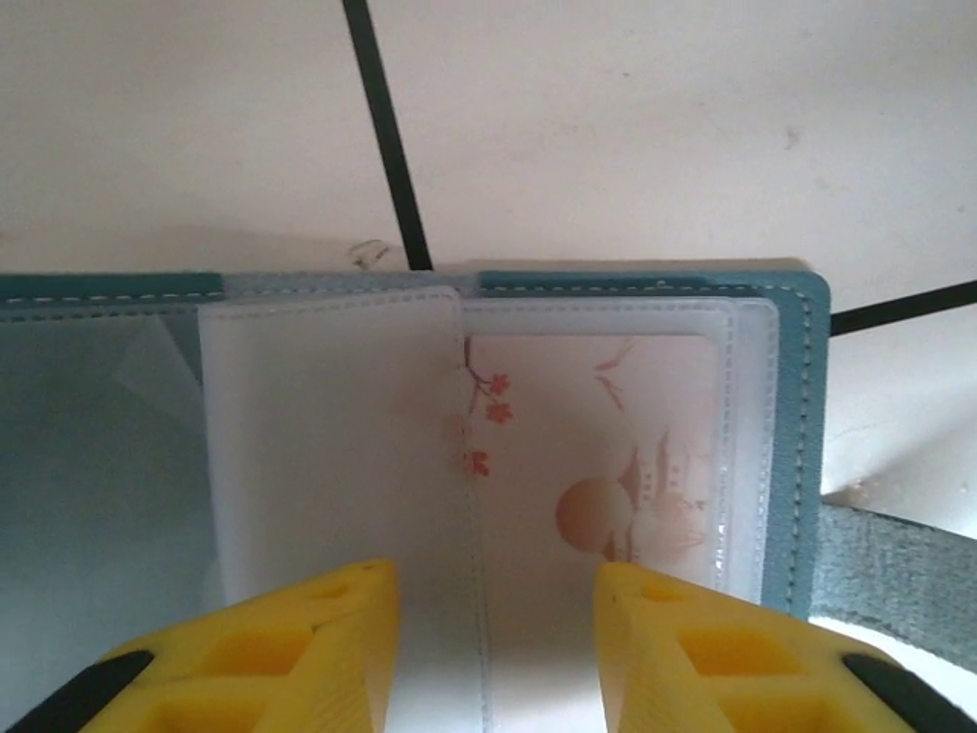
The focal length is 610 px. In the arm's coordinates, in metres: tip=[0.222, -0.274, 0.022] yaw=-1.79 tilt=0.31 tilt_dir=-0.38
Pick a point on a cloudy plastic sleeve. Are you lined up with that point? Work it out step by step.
Cloudy plastic sleeve: at (328, 443)
Where the gripper would land: (492, 570)
Offset right in the picture: about -0.025 m
Offset up in the picture: about 0.023 m
Picture right, in the arm's axes = (cos(yaw), sin(yaw)) = (cos(-1.79), sin(-1.79)) = (-0.217, -0.976)
Picture up, in the arm's axes = (-sin(yaw), cos(yaw)) = (0.976, -0.217)
Move = offset right * picture right + offset up * picture up = -0.025 * (-0.217, -0.976) + 0.023 * (0.976, -0.217) = (0.028, 0.019) m
Target = tip + move = (0.222, -0.274) + (0.028, 0.019) = (0.250, -0.255) m
Length of the move = sqrt(0.028^2 + 0.019^2) = 0.034 m
Lined up (within 0.02 m)? 0.034 >= 0.02, so no
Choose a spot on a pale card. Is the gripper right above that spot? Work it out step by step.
Pale card: at (611, 474)
Where the gripper would land: (492, 570)
Offset right in the picture: about 0.020 m
Offset up in the picture: about 0.017 m
Picture right, in the arm's axes = (cos(yaw), sin(yaw)) = (cos(-1.79), sin(-1.79)) = (-0.217, -0.976)
Picture up, in the arm's axes = (-sin(yaw), cos(yaw)) = (0.976, -0.217)
Move = offset right * picture right + offset up * picture up = 0.020 * (-0.217, -0.976) + 0.017 * (0.976, -0.217) = (0.012, -0.023) m
Target = tip + move = (0.222, -0.274) + (0.012, -0.023) = (0.234, -0.297) m
Length of the move = sqrt(0.012^2 + (-0.023)^2) = 0.026 m
Lined up (within 0.02 m)? 0.026 >= 0.02, so no
